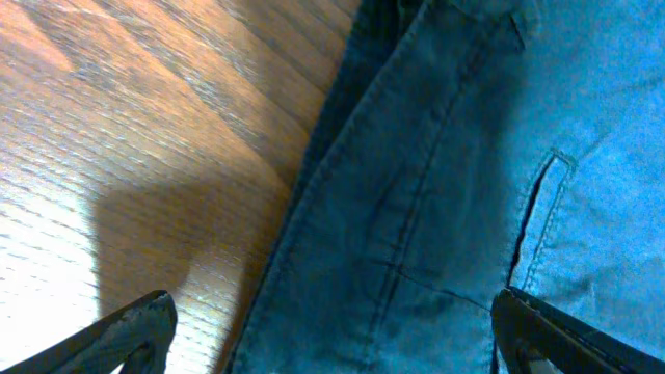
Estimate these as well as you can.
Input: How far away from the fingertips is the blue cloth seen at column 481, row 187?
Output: roughly 3.7 inches
